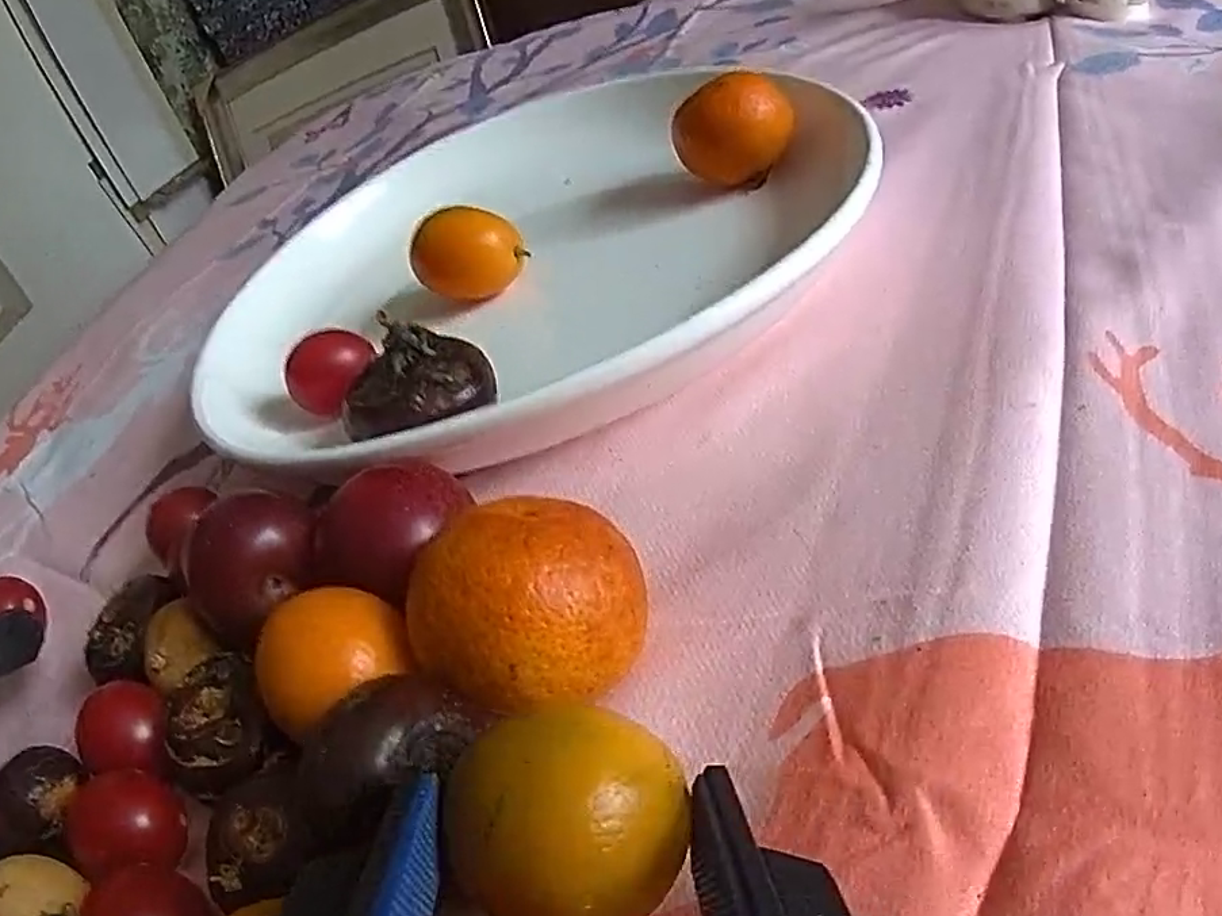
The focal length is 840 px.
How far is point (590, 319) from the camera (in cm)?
25.8
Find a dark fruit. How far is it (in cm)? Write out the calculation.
Position in the image: (424, 375)
Opposite edges: (354, 383), (479, 350)
Size in the image = √((479 - 354)² + (383 - 350)²) = 129 px
True size ≈ 3.7 cm
Distance from the camera = focal length · true size / size in the image = 840 · 3.7 / 129 = 24.1 cm
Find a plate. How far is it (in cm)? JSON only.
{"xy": [648, 278], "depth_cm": 26.2}
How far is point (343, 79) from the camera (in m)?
1.250
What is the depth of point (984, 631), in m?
0.140
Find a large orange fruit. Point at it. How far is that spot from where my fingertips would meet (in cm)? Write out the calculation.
Where the fingertips would meet: pixel (576, 810), depth ≈ 12.9 cm
Large orange fruit: pixel (529, 594), depth ≈ 14.5 cm
Forward = object depth - fingertip depth = 14.5 - 12.9 = 1.6 cm
Right of the fingertips ≈ -0.8 cm
Down from the fingertips ≈ -3.4 cm
Distance = √(forward² + right² + down²) = √(1.6² + (-0.8)² + (-3.4)²) = 3.8 cm
